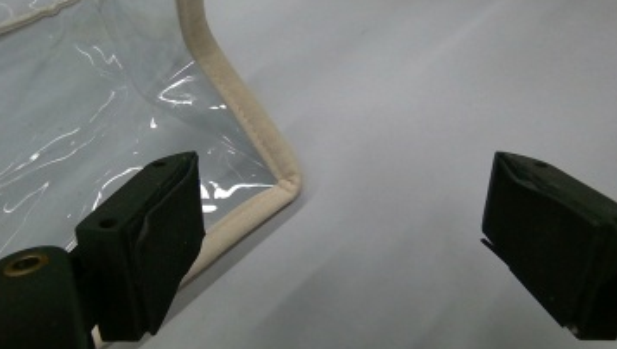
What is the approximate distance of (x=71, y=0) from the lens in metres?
0.266

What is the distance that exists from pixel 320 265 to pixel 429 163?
2.38 inches

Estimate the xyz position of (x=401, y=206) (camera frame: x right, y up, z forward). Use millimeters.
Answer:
(35, -12, 141)

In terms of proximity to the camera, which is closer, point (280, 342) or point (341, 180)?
point (280, 342)

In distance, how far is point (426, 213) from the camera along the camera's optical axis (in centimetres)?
13.8

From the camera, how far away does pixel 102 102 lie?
7.84 inches

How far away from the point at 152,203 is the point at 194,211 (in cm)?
1.7

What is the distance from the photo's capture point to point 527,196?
81 mm

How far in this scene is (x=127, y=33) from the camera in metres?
0.235

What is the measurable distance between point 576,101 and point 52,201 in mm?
232

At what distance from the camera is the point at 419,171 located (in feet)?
0.487

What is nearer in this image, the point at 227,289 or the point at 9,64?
the point at 227,289

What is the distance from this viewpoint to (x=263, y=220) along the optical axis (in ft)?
0.463

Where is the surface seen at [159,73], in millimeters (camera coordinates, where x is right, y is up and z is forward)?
(-82, 56, 208)

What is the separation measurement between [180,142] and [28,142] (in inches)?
3.20

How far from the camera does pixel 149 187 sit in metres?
0.080

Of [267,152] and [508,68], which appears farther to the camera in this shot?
[508,68]

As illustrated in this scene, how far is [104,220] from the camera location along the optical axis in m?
0.069

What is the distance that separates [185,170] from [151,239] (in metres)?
0.022

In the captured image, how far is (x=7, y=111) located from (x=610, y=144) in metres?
0.290

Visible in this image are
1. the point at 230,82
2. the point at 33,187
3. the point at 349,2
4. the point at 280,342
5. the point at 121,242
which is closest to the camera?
the point at 121,242

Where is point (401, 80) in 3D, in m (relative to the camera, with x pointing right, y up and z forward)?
(0.045, 0.045, 0.180)

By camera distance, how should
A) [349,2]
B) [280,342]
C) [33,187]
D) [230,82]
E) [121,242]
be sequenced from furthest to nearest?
[349,2] > [33,187] > [230,82] > [280,342] > [121,242]
